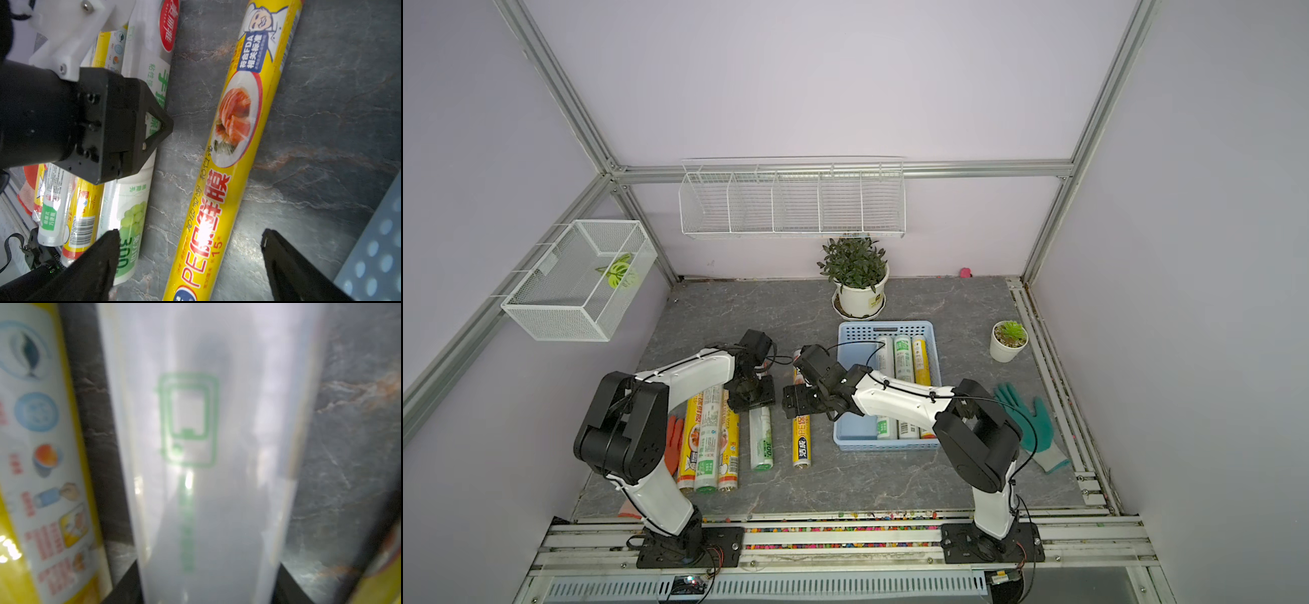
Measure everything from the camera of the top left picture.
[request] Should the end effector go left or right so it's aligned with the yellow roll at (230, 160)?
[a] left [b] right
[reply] b
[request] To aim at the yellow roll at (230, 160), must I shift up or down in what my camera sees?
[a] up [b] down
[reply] a
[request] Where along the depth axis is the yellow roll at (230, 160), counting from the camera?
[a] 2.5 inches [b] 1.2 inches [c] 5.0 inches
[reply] c
